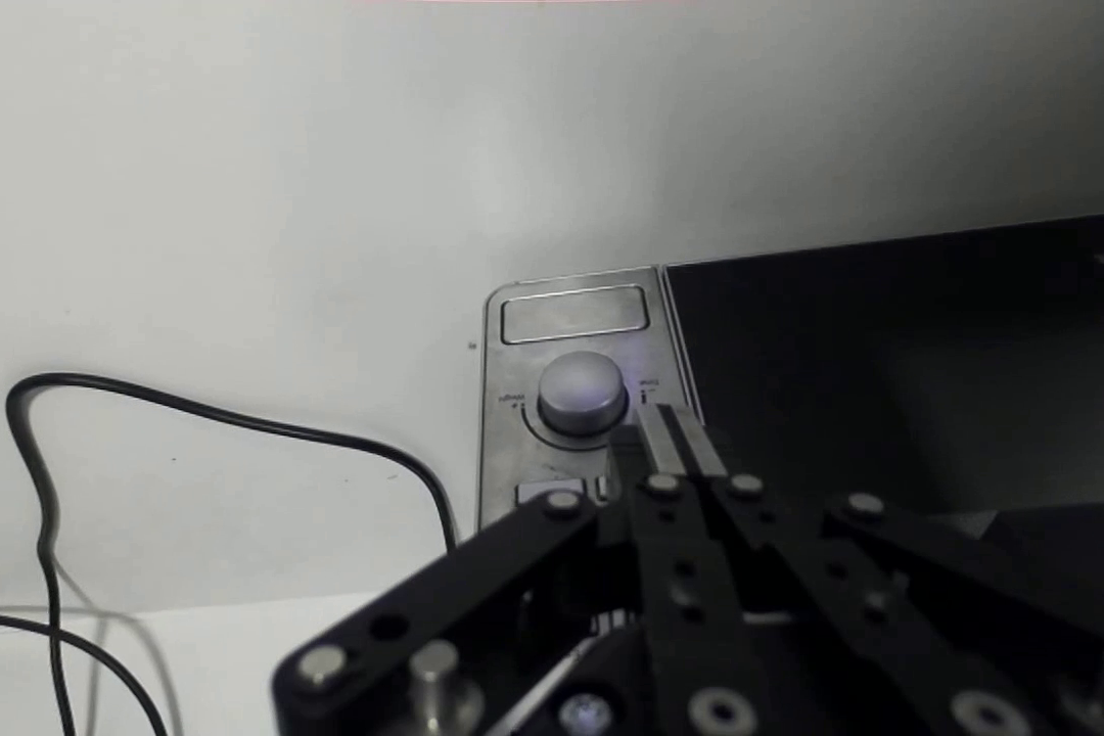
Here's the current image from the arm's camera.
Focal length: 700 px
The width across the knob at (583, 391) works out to 3.2 cm.
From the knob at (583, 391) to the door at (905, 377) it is 11.3 cm.
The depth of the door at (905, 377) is 24.6 cm.
